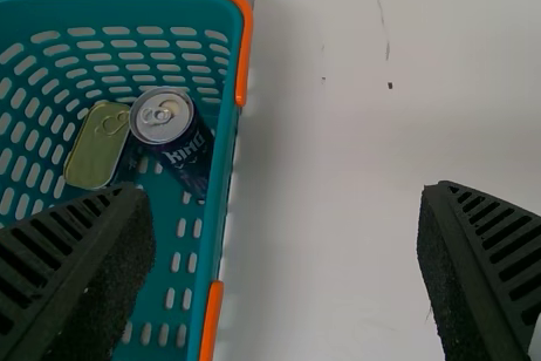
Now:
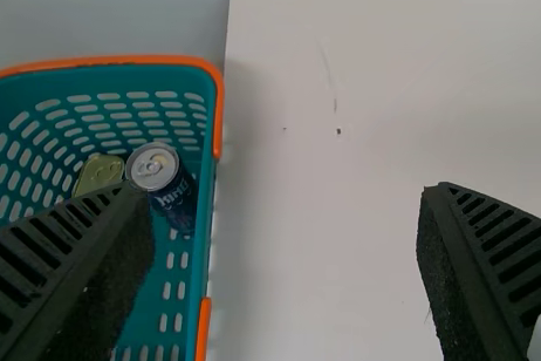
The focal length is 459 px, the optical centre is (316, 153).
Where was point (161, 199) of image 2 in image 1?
[170, 155]
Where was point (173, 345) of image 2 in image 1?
[180, 324]
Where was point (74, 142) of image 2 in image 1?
[77, 85]
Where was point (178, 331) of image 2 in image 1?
[186, 308]
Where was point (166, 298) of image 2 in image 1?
[175, 270]
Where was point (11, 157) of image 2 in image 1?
[0, 96]
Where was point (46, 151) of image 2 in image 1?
[44, 93]
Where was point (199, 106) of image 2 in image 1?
[222, 47]
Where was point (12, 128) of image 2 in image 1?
[2, 62]
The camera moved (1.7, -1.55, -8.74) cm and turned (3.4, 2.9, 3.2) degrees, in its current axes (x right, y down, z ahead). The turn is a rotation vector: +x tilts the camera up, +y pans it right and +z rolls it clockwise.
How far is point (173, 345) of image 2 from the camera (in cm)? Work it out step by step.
In image 1: (180, 324)
Lens distortion: small
With the camera's turn undone = (180, 324) rotated by (-3.4, -2.9, -3.2) degrees = (162, 367)
Shift in y = 367 - 345 = 22 px
Pixels from centre = 367 - 153 = 214 px
Depth = (focal length · move down - pixels from centre · move ahead) / shift = (459 · (-1.55) - 214 · (-8.74)) / 22 = (-711.45 - (-1870.36)) / 22 = 1158.91 / 22 = 52.7 cm
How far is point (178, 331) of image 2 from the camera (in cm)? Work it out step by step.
In image 1: (186, 308)
Lens distortion: small
With the camera's turn undone = (186, 308) rotated by (-3.4, -2.9, -3.2) degrees = (167, 350)
Shift in y = 350 - 331 = 19 px
Pixels from centre = 350 - 153 = 197 px
Depth = (focal length · move down - pixels from centre · move ahead) / shift = (459 · (-1.55) - 197 · (-8.74)) / 19 = (-711.45 - (-1721.78)) / 19 = 1010.33 / 19 = 53.2 cm
